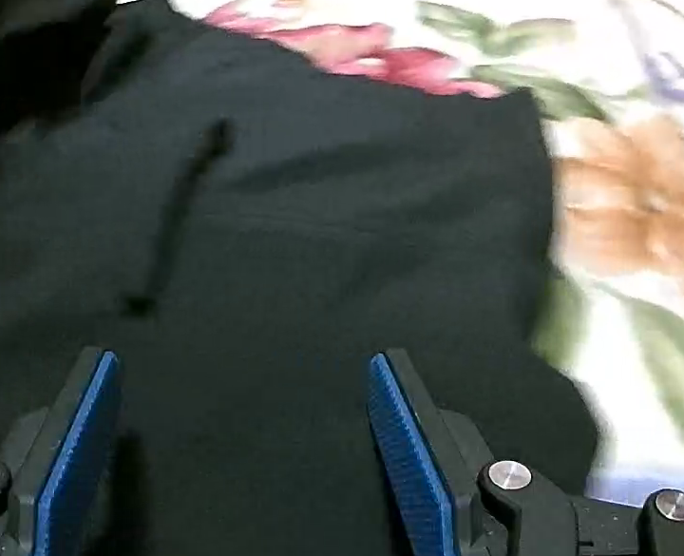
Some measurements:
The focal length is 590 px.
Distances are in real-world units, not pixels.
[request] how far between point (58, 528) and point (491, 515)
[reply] 5.8 centimeters
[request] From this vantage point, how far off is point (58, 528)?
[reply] 7.0 centimeters
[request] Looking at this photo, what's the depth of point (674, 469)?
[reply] 16.3 centimeters
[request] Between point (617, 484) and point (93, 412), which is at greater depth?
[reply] Point (617, 484)
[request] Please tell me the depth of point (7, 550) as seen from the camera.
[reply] 6.1 centimeters
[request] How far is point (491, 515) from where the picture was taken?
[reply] 7.7 centimeters
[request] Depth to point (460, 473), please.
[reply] 8.2 centimeters
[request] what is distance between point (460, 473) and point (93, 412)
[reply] 5.9 centimeters
